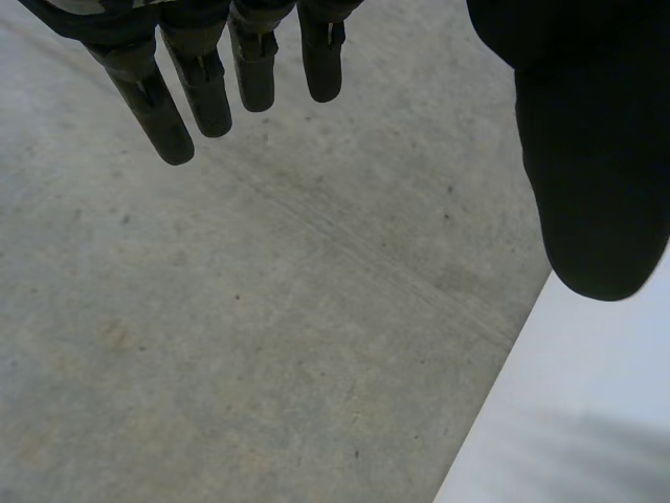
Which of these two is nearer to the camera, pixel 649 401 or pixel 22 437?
pixel 649 401

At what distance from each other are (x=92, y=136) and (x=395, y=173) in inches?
15.57

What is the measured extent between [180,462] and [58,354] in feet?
0.612

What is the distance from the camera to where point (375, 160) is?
0.549 meters

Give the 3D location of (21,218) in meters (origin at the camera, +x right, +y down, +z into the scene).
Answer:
(-0.383, -0.044, 0.495)

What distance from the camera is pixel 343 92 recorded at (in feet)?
1.864

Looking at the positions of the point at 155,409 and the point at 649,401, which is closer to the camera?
the point at 649,401

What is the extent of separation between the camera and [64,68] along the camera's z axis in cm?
54.1

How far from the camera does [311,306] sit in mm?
501

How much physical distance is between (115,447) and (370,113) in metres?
0.513

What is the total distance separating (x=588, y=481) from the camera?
28.0 centimetres

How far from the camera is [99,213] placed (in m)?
0.504

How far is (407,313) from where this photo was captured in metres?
0.509

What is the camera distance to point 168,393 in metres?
0.466

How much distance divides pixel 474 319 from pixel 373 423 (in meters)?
0.178

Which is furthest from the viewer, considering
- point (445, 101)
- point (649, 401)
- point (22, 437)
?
point (445, 101)

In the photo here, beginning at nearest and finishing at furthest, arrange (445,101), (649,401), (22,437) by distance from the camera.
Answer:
(649,401)
(22,437)
(445,101)

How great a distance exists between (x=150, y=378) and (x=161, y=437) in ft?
0.216

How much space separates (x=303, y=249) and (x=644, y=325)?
1.149ft

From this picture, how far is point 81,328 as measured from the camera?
473mm

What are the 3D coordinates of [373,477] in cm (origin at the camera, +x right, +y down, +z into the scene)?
(4.2, 25.3, 46.4)

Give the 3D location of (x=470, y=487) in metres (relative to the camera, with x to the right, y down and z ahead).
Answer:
(0.134, 0.233, 0.407)
